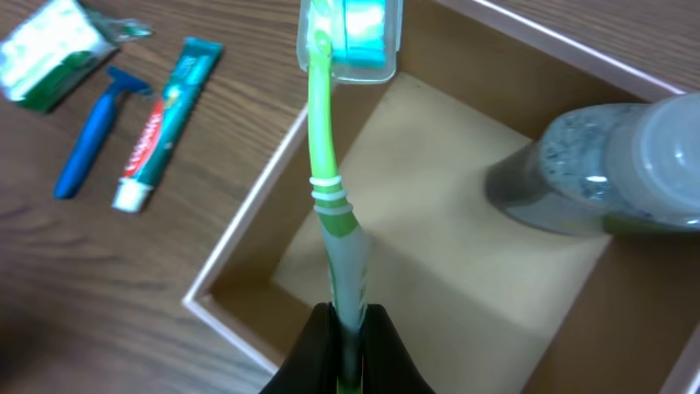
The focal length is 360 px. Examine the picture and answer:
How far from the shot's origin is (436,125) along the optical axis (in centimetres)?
25.5

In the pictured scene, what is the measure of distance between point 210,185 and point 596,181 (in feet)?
0.802

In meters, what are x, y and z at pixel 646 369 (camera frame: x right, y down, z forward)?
(0.125, 0.072, 0.146)

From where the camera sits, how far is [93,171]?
0.289 meters

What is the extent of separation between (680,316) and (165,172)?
1.047 feet

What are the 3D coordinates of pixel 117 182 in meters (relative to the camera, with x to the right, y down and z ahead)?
(-0.185, -0.011, 0.285)

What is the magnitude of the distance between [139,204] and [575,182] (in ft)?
0.908

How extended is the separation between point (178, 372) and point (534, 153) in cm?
27.4

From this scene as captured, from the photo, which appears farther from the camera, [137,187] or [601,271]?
[137,187]

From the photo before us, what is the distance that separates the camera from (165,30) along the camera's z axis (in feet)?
0.977

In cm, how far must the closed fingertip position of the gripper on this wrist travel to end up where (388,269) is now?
15.5

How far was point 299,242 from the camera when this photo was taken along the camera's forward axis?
0.843 feet

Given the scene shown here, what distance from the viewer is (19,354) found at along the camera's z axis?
10.86 inches

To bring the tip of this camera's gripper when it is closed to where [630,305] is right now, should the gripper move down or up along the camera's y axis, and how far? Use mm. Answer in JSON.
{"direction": "down", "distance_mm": 21}

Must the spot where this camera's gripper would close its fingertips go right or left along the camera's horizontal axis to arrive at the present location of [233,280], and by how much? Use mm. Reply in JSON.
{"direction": "left", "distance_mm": 60}

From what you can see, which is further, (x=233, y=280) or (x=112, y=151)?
(x=112, y=151)

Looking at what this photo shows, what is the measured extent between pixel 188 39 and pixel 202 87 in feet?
0.135

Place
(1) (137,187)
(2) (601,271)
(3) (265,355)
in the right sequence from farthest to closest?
(1) (137,187)
(2) (601,271)
(3) (265,355)

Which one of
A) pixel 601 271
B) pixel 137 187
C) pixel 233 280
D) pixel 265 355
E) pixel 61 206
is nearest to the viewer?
pixel 265 355

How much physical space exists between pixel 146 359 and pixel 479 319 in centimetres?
24.3

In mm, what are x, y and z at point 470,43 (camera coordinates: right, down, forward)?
(64, -79, 183)

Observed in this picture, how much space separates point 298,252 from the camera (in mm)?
256

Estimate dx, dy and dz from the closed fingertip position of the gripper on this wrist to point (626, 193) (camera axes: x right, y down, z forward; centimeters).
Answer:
(10.2, -3.6, 3.3)

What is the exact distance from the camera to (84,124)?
0.971 ft

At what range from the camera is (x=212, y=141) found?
0.914 feet

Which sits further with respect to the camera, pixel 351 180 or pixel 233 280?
pixel 351 180

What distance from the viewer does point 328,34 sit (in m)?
0.082
